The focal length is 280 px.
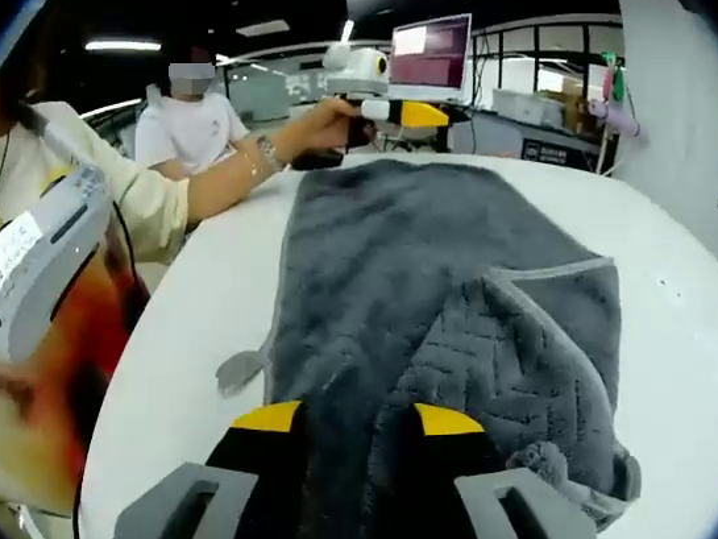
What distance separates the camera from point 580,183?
59.7 centimetres

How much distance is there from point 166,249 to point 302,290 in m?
0.277

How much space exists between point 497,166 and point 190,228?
69.5 cm

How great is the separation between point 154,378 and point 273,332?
0.098 meters

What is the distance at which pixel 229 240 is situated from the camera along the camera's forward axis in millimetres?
307

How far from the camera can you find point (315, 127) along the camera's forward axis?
36.3 cm

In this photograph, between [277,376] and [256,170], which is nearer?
[277,376]

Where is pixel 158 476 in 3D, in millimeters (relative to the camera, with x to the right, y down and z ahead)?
(-110, 114, 91)

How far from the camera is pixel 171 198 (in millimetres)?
338

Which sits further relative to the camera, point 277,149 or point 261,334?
point 277,149

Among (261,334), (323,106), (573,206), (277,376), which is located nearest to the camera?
(277,376)

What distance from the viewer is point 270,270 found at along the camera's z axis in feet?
0.819

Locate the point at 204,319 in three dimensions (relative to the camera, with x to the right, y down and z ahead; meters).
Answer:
(-0.124, 0.040, 0.198)

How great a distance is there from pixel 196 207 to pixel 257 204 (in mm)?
96

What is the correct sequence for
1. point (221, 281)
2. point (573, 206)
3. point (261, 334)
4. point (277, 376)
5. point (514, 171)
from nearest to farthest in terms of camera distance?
point (277, 376) → point (261, 334) → point (221, 281) → point (573, 206) → point (514, 171)

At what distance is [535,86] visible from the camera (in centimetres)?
259.7

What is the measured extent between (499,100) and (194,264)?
2.596m

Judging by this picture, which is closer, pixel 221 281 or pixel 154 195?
pixel 221 281

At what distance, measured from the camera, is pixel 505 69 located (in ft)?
9.738

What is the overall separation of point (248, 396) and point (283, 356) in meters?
0.034

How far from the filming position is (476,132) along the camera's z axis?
1924mm

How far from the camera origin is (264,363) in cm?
16.2

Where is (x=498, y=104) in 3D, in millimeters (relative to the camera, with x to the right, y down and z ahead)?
(1223, -1441, 1899)
